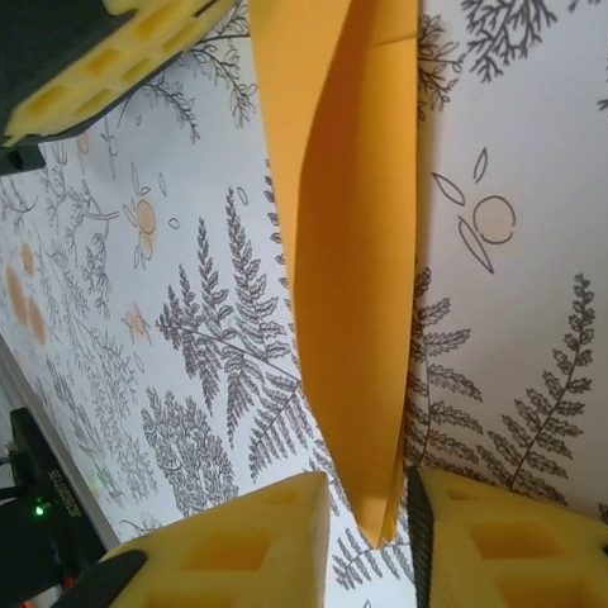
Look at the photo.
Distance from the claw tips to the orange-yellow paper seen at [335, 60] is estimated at 0.078 m.
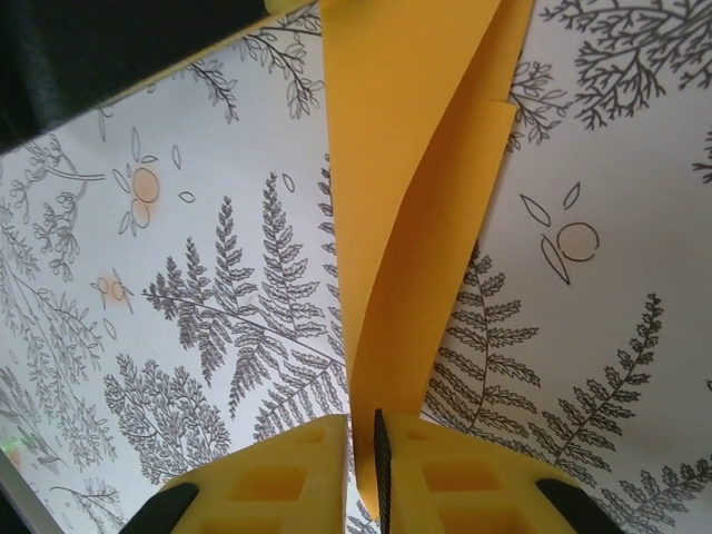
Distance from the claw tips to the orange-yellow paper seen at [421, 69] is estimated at 0.076 m.
